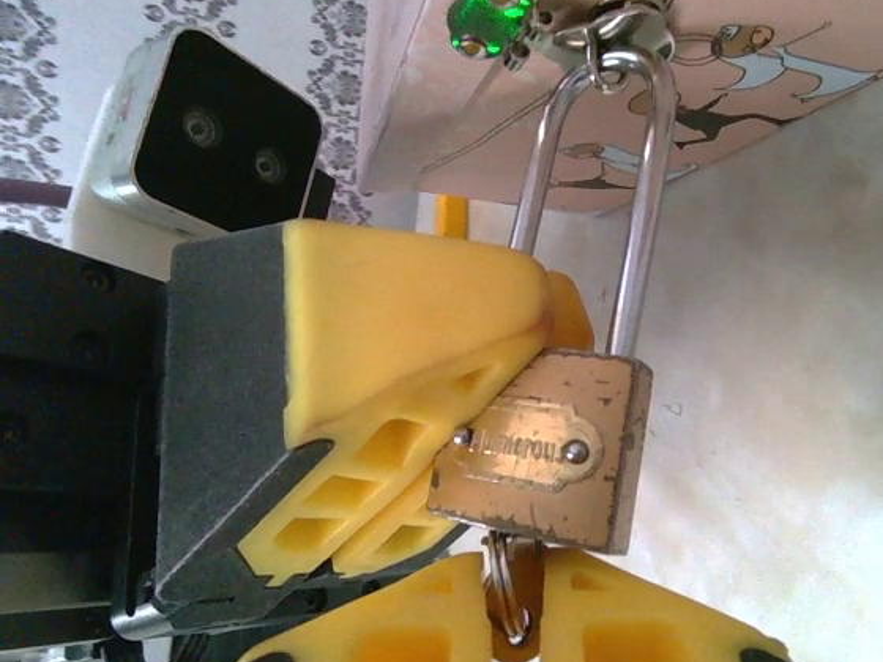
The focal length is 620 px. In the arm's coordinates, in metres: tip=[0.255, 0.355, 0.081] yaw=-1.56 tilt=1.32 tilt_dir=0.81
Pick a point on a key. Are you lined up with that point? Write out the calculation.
Key: at (508, 612)
Spot straight below the gripper: (855, 571)
Offset right in the picture ≈ 0.010 m (measured in the arm's xy plane; from this camera angle, the point appears left of the landing spot)
Offset up in the picture ≈ -0.003 m
Picture right, in the arm's axes = (cos(yaw), sin(yaw)) = (cos(-1.56), sin(-1.56)) = (0.011, -1.000)
Picture up, in the arm's axes = (-sin(yaw), cos(yaw)) = (1.000, 0.011)
Move = offset right * picture right + offset up * picture up = 0.010 * (0.011, -1.000) + (-0.003) * (1.000, 0.011) = (-0.003, -0.010) m
Goal = tip + move = (0.255, 0.355) + (-0.003, -0.010) = (0.252, 0.345) m
Length of the move = sqrt((-0.003)^2 + (-0.010)^2) = 0.010 m
Lined up (within 0.02 m)? 0.010 < 0.02, so yes
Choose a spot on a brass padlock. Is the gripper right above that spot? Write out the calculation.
Brass padlock: at (544, 446)
Spot straight below the gripper: (855, 571)
Offset right in the picture ≈ 0.019 m (measured in the arm's xy plane; from this camera angle, the point appears left of the landing spot)
Offset up in the picture ≈ 0.018 m
Picture right, in the arm's axes = (cos(yaw), sin(yaw)) = (cos(-1.56), sin(-1.56)) = (0.011, -1.000)
Picture up, in the arm's axes = (-sin(yaw), cos(yaw)) = (1.000, 0.011)
Move = offset right * picture right + offset up * picture up = 0.019 * (0.011, -1.000) + 0.018 * (1.000, 0.011) = (0.018, -0.019) m
Goal = tip + move = (0.255, 0.355) + (0.018, -0.019) = (0.273, 0.336) m
Length of the move = sqrt(0.018^2 + (-0.019)^2) = 0.026 m
Lined up (within 0.02 m)? 0.026 >= 0.02, so no
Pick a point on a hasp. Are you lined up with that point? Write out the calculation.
Hasp: at (607, 29)
Spot straight below the gripper: (855, 571)
Offset right in the picture ≈ 0.025 m (measured in the arm's xy plane; from this camera angle, the point appears left of the landing spot)
Offset up in the picture ≈ 0.083 m
Picture right, in the arm's axes = (cos(yaw), sin(yaw)) = (cos(-1.56), sin(-1.56)) = (0.011, -1.000)
Picture up, in the arm's axes = (-sin(yaw), cos(yaw)) = (1.000, 0.011)
Move = offset right * picture right + offset up * picture up = 0.025 * (0.011, -1.000) + 0.083 * (1.000, 0.011) = (0.083, -0.024) m
Goal = tip + move = (0.255, 0.355) + (0.083, -0.024) = (0.338, 0.331) m
Length of the move = sqrt(0.083^2 + (-0.024)^2) = 0.086 m
Lined up (within 0.02 m)? 0.086 >= 0.02, so no
